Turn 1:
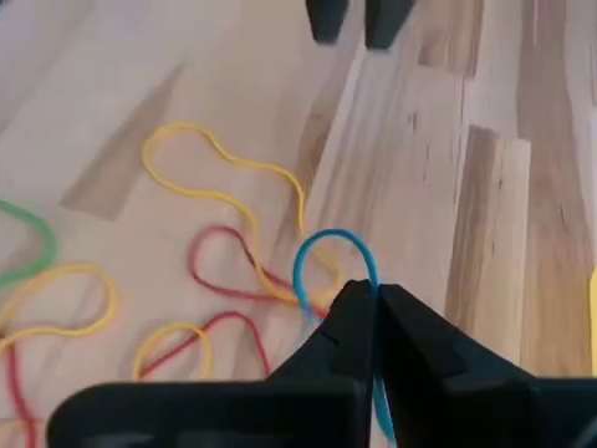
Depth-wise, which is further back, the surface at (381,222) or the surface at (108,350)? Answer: I'd go with the surface at (381,222).
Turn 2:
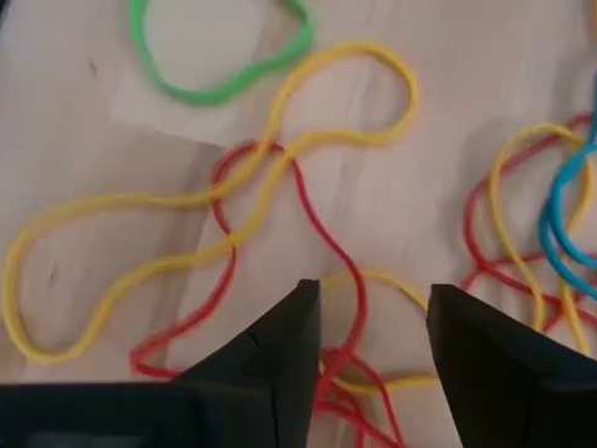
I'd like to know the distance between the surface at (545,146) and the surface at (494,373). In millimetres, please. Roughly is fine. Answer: They're about 87 mm apart.
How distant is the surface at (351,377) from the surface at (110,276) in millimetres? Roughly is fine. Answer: The distance is about 83 mm.
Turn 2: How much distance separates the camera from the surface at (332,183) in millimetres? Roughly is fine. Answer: The camera is 130 mm from the surface at (332,183).
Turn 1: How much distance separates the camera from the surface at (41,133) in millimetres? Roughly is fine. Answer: 242 mm.
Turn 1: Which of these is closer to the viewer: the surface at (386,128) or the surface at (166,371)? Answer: That would be the surface at (166,371).
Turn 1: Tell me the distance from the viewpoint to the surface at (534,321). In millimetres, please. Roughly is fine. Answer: About 206 mm.
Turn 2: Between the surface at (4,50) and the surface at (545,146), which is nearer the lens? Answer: That would be the surface at (545,146).
